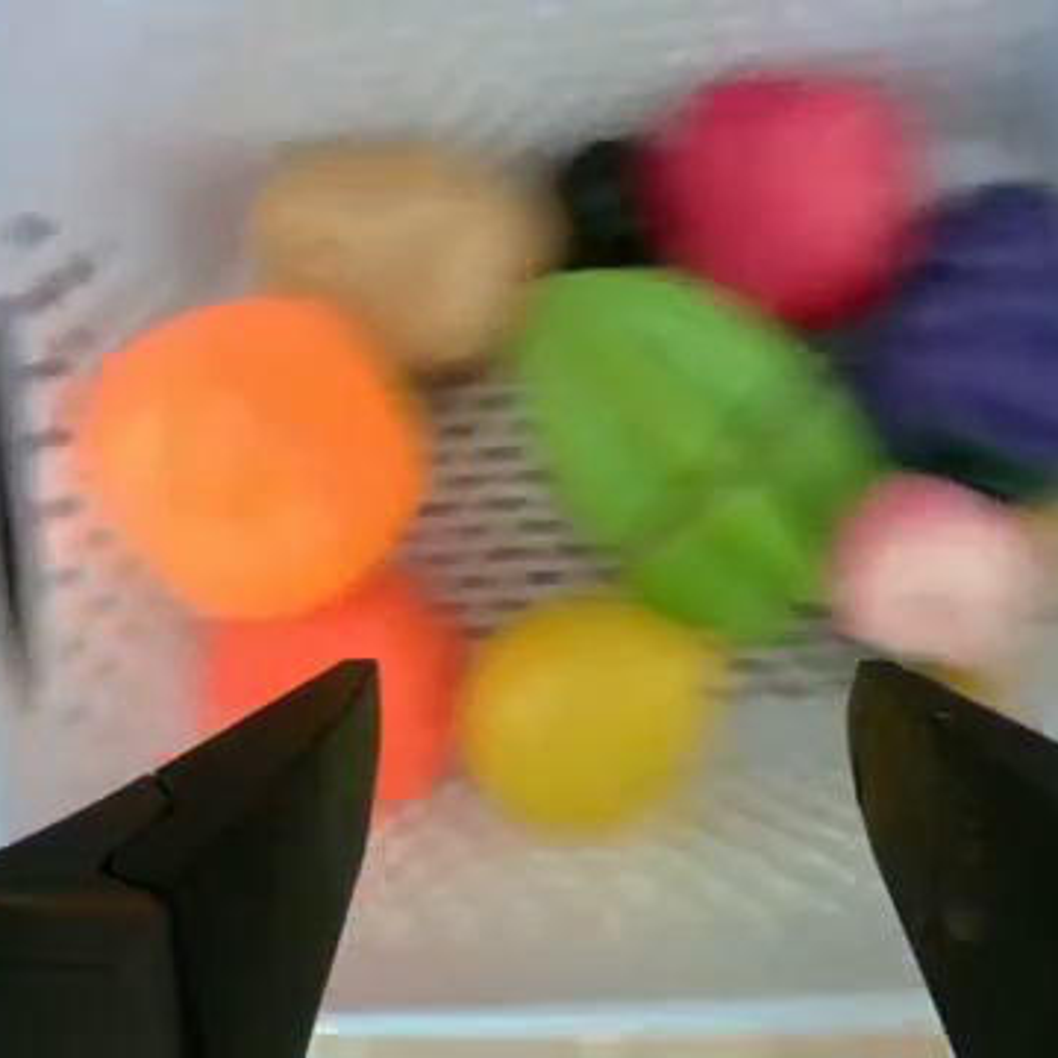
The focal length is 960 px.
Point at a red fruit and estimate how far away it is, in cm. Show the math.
Position in the image: (783, 151)
Opposite edges: (650, 199), (915, 199)
Size in pixels = 915 − 650 = 265 px
True size ≈ 4.5 cm
Depth = focal length × true size / size in pixels = 960 × 4.5 / 265 = 16.3 cm
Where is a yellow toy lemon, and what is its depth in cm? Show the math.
Position in the image: (595, 686)
Opposite edges: (535, 824), (635, 605)
Size in pixels = √((635 − 535)² + (824 − 605)²) = 241 px
True size ≈ 4.1 cm
Depth = focal length × true size / size in pixels = 960 × 4.1 / 241 = 16.3 cm
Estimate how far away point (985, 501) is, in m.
0.158
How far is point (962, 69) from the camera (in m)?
0.168
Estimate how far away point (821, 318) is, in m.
0.162
